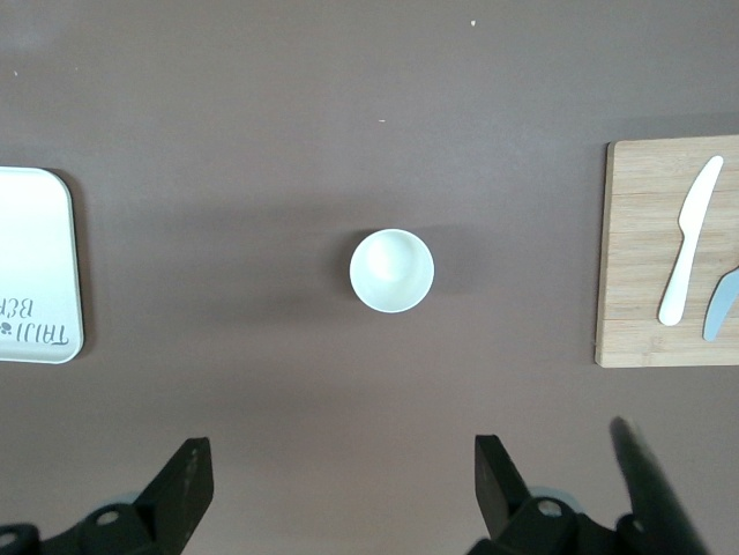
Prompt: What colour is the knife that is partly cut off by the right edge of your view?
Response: Light blue

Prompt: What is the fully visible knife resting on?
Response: The knife is resting on a wooden board.

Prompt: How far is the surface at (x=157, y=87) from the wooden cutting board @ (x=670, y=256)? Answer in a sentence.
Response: The surface at (x=157, y=87) and the wooden cutting board @ (x=670, y=256) are 556 mm apart.

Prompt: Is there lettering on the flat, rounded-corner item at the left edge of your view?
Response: Yes

